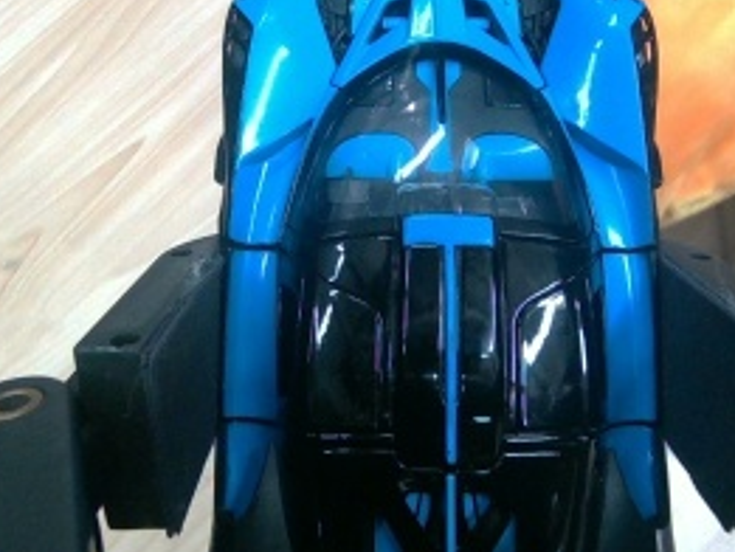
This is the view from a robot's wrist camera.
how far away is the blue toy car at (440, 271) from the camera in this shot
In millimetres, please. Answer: 74mm
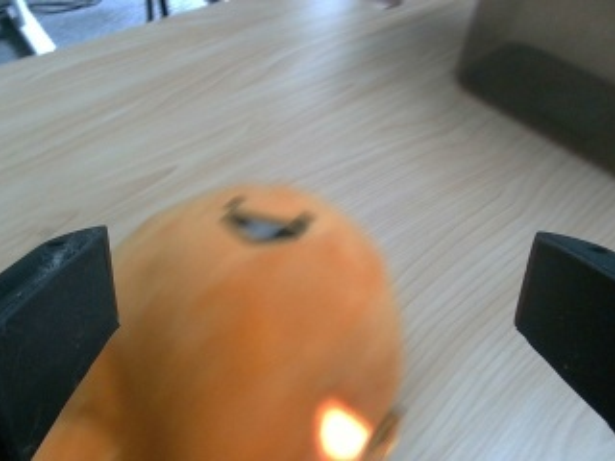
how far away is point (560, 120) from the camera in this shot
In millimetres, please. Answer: 361mm
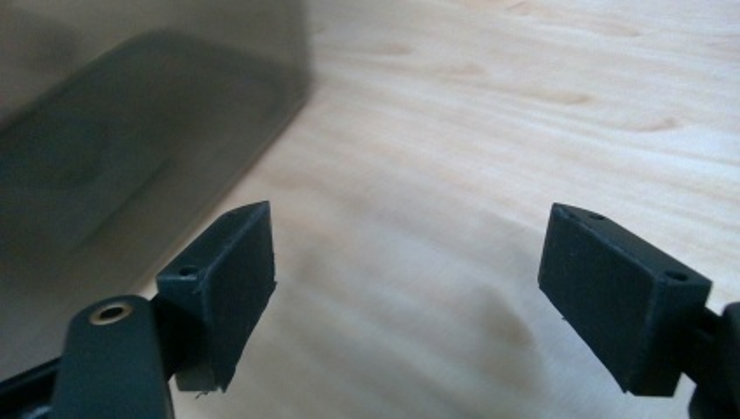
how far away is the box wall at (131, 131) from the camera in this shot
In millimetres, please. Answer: 167mm
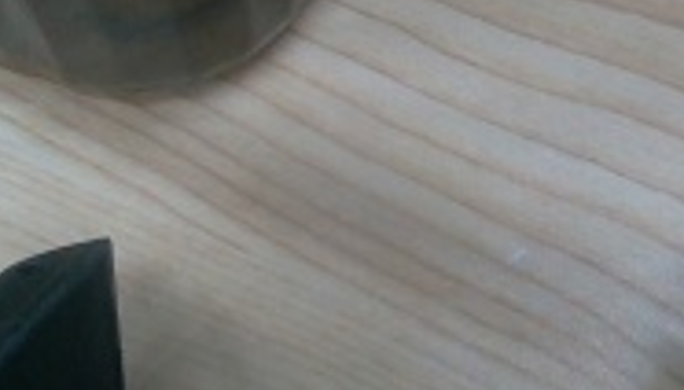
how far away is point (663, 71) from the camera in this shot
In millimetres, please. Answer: 128mm
